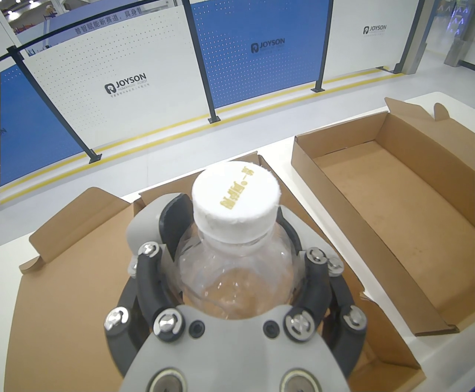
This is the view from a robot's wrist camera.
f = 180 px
**Question:** How far from the camera would you say the white cap at [235, 196] is? Round it.
**Answer:** Approx. 8 cm.

**Question:** Not the length, the width: how wide is the white cap at [235, 196]? Round it.
**Answer:** Approx. 4 cm.

**Question:** Straight-line distance, the box at [395, 177] to the white cap at [235, 196]? Round it.
**Answer:** Approx. 39 cm.

**Question:** From the camera's point of view, is the box at [395, 177] or the bottle at [238, 265] farther away?
**Answer:** The box.

